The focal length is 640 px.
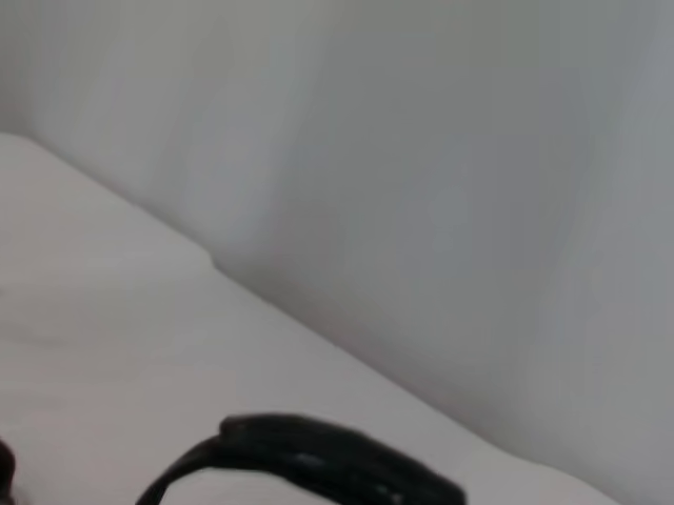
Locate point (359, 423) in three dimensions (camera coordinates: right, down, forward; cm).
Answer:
(1.1, 12.1, 45.7)

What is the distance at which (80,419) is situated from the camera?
1.251 feet

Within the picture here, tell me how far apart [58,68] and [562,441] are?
2.406 feet

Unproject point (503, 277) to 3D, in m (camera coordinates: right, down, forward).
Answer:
(0.123, 0.018, 0.494)

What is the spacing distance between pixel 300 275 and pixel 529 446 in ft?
0.84

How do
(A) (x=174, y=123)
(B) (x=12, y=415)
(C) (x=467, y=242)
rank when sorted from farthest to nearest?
1. (A) (x=174, y=123)
2. (C) (x=467, y=242)
3. (B) (x=12, y=415)

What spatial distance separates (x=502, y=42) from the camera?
0.47 metres

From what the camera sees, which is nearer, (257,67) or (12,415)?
(12,415)

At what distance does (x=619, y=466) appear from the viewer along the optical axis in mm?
458

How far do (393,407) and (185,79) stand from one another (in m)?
0.41

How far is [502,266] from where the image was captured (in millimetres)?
494

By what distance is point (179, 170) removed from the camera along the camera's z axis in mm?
706

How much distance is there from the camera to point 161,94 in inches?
27.94

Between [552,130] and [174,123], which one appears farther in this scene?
[174,123]

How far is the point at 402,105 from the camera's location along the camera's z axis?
530 millimetres

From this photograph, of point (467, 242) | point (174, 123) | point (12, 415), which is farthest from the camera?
point (174, 123)

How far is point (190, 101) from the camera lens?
2.243 feet

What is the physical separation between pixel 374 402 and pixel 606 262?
7.76 inches

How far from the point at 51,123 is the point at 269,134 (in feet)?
1.27

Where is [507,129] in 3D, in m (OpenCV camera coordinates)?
(0.122, -0.093, 0.480)

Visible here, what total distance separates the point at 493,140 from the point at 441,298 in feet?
0.44

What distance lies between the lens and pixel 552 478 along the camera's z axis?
1.501 ft
